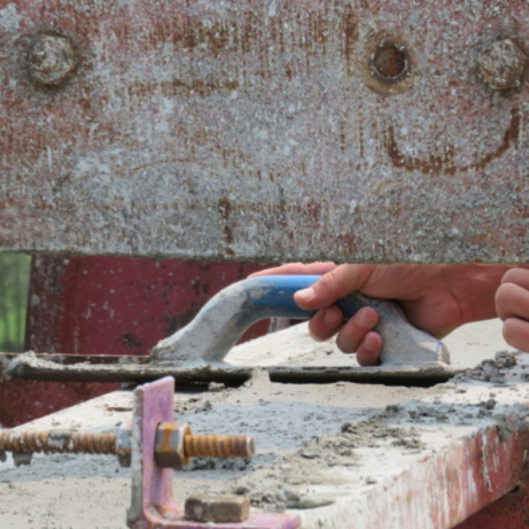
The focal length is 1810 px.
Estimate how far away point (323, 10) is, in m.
0.99
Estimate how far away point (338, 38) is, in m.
0.99
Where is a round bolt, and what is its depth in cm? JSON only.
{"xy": [502, 64], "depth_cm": 97.7}
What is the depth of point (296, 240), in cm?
100.9
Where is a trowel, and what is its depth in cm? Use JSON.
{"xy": [231, 323], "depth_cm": 123.2}
